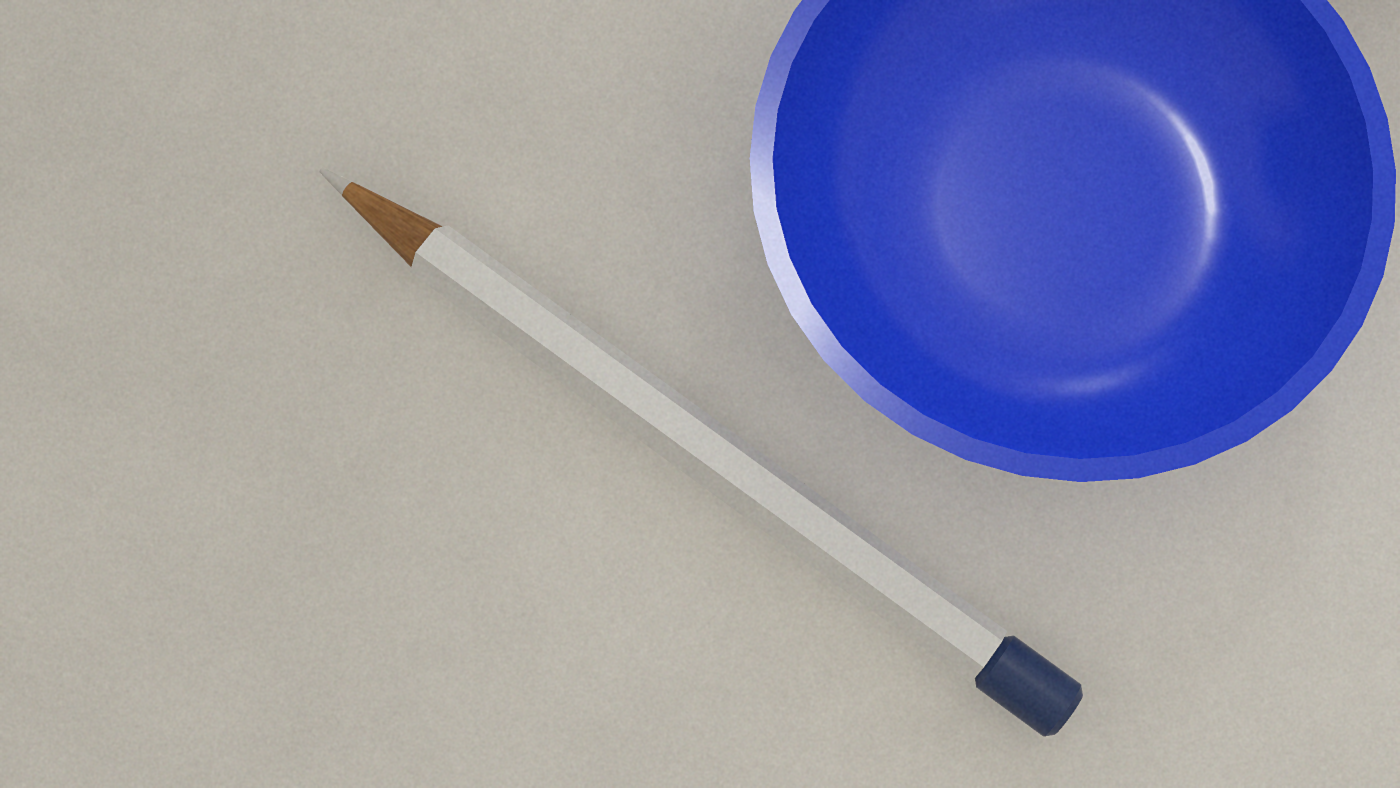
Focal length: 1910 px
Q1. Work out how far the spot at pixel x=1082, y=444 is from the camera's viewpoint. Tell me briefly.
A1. Estimated at 25.1 centimeters.

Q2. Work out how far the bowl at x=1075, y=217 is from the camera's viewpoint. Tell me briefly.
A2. Estimated at 26.9 centimeters.

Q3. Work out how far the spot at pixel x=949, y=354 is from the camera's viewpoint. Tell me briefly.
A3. Estimated at 26.3 centimeters.

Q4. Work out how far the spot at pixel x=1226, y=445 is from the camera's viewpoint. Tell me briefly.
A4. Estimated at 24.4 centimeters.

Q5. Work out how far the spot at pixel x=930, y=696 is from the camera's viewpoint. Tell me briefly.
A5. Estimated at 25.7 centimeters.

